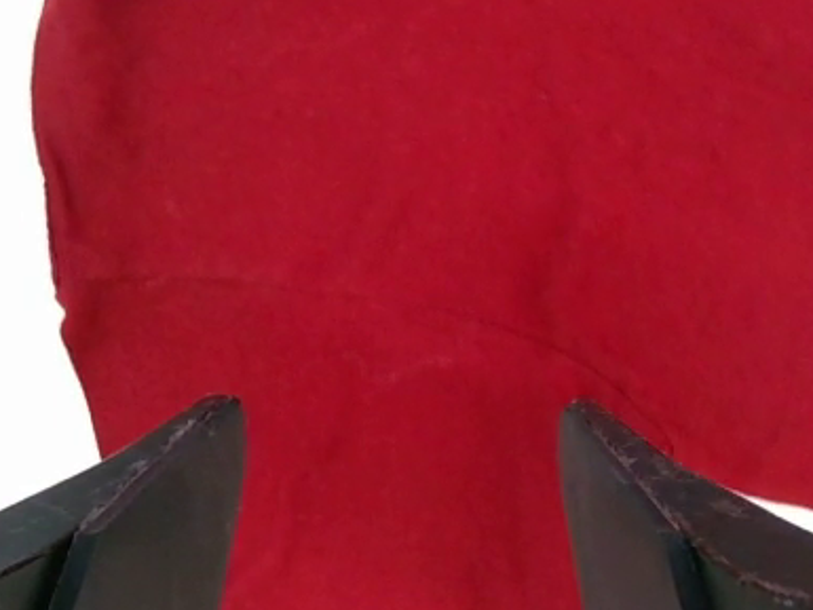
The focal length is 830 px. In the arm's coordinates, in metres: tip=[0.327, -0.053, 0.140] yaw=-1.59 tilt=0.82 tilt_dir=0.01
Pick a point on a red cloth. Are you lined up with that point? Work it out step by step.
Red cloth: pixel (704, 131)
Going straight down, the gripper lands at: (426, 344)
Error right in the picture: about 0.090 m
Error up in the picture: about 0.069 m
Picture right, in the arm's axes = (cos(yaw), sin(yaw)) = (cos(-1.59), sin(-1.59)) = (-0.019, -1.000)
Picture up, in the arm's axes = (-sin(yaw), cos(yaw)) = (1.000, -0.019)
Move = error right * picture right + error up * picture up = 0.090 * (-0.019, -1.000) + 0.069 * (1.000, -0.019) = (0.067, -0.091) m
New position = tip + move = (0.327, -0.053) + (0.067, -0.091) = (0.394, -0.144) m
Distance to move = sqrt(0.067^2 + (-0.091)^2) = 0.113 m
Lined up (within 0.02 m)? 0.113 >= 0.02, so no
